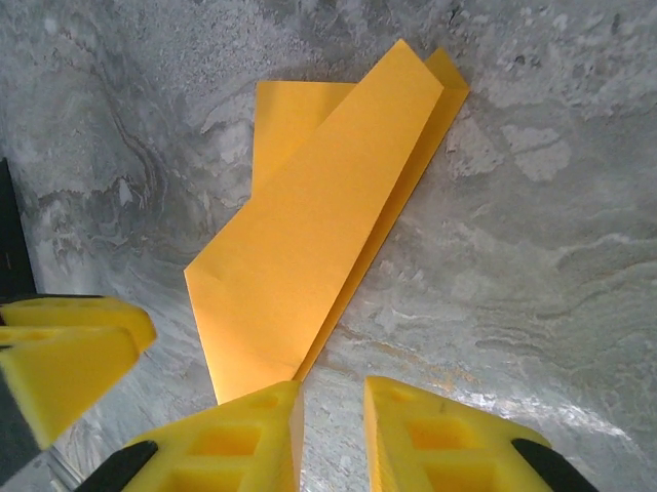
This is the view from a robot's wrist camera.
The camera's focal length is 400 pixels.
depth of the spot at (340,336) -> 14.9cm
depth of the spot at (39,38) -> 35.1cm
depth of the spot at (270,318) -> 15.3cm
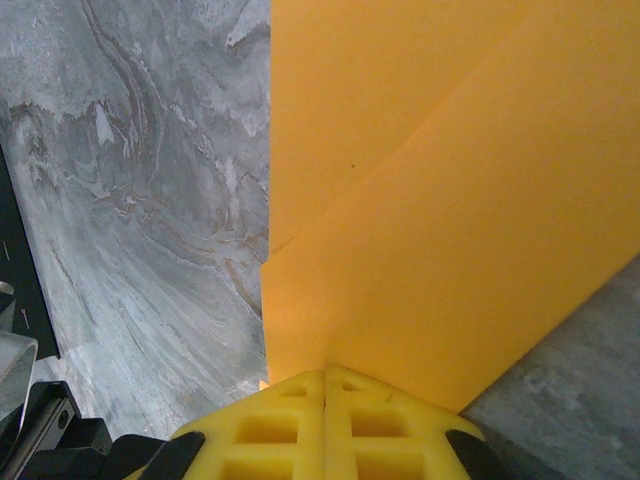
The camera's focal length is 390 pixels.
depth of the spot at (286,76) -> 8.3cm
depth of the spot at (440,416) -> 6.7cm
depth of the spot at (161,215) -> 14.9cm
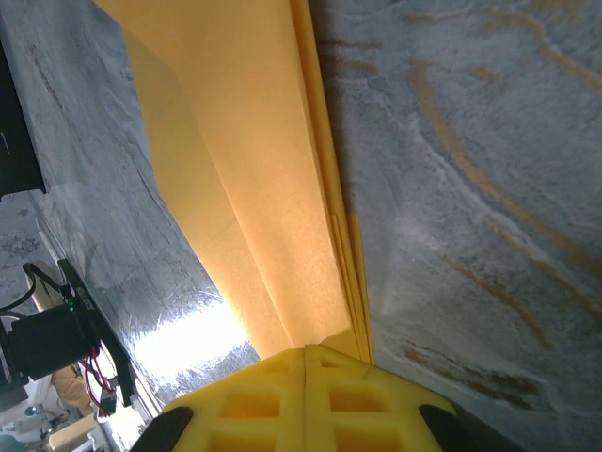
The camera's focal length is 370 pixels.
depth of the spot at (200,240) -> 12.5cm
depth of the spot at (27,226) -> 58.7cm
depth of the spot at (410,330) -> 6.8cm
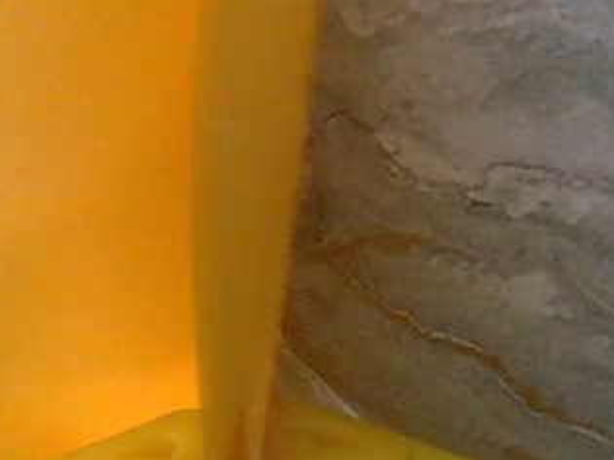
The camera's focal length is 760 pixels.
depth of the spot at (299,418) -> 8.9cm
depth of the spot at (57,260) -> 10.6cm
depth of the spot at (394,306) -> 9.7cm
